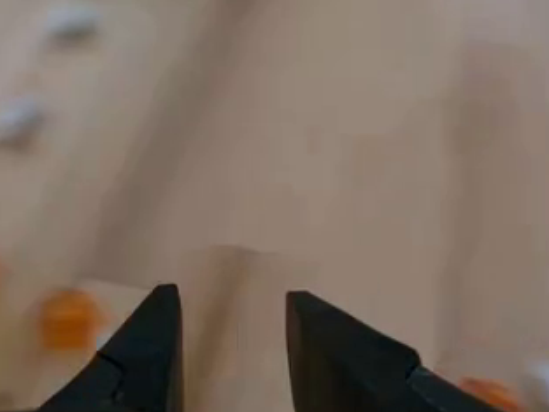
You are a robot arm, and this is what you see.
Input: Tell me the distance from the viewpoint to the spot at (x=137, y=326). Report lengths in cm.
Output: 8.2 centimetres.
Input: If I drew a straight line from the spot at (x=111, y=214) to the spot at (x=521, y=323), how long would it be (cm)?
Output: 16.1 centimetres.
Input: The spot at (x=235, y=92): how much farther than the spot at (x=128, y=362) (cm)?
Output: 21.0 centimetres.
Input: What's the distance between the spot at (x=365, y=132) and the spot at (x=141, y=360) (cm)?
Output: 20.1 centimetres.
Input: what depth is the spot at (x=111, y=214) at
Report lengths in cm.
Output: 23.8 centimetres.
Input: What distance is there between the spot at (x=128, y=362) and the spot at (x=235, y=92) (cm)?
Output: 22.3 centimetres.
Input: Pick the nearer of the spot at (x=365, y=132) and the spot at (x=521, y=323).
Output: The spot at (x=521, y=323).
